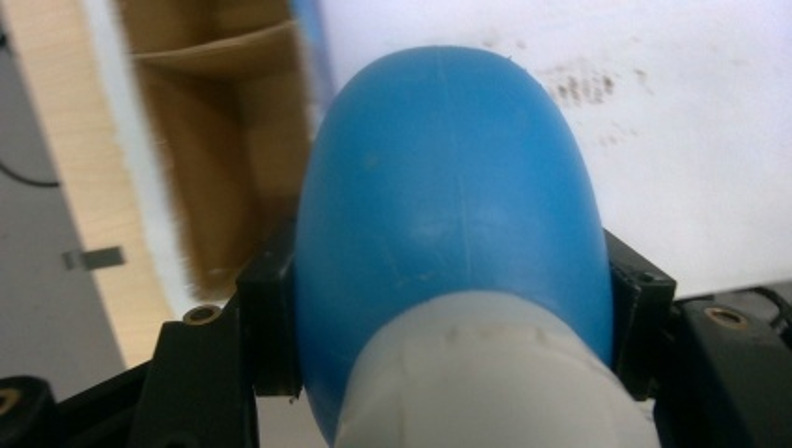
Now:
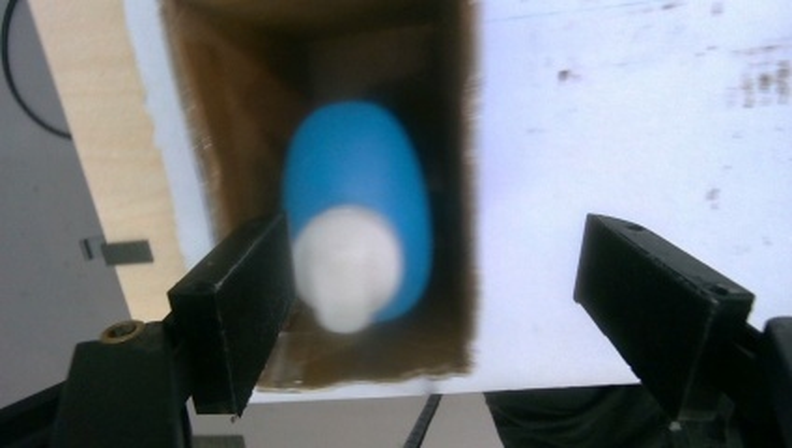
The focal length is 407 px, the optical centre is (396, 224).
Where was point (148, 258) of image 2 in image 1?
[121, 261]
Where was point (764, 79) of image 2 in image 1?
[562, 89]
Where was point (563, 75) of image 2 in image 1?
hidden
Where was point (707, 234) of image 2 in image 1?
hidden
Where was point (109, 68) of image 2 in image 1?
[86, 111]
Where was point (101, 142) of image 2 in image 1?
[80, 169]
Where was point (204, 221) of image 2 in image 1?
[167, 225]
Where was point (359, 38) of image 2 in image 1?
[275, 78]
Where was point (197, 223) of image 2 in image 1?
[161, 227]
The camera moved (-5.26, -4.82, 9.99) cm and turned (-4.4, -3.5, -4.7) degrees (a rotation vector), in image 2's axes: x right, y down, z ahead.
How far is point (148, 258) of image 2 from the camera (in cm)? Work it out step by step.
Same point in image 1: (121, 261)
Lens distortion: small
Without the rotation = (121, 261) rotated by (4.4, 3.5, 4.7) degrees = (156, 208)
Shift in y = 208 - 258 = -50 px
Pixels from centre = 208 - 224 = -16 px
Depth = (focal length * move down - pixels from centre * move ahead) / shift = (407 * (-4.82) - (-16) * 9.99) / (-50) = (-1961.74 - (-159.84)) / (-50) = -1801.9 / (-50) = 36.0 cm
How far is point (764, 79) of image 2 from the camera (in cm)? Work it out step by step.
Same point in image 1: (562, 89)
Lens distortion: small
Without the rotation = (562, 89) rotated by (4.4, 3.5, 4.7) degrees = (610, 65)
Shift in x = 610 - 764 = -154 px
Pixels from centre = 610 - 396 = 214 px
Depth = (focal length * move right - pixels from centre * move ahead) / shift = (407 * (-5.26) - 214 * 9.99) / (-154) = (-2140.82 - 2137.86) / (-154) = -4278.68 / (-154) = 27.8 cm
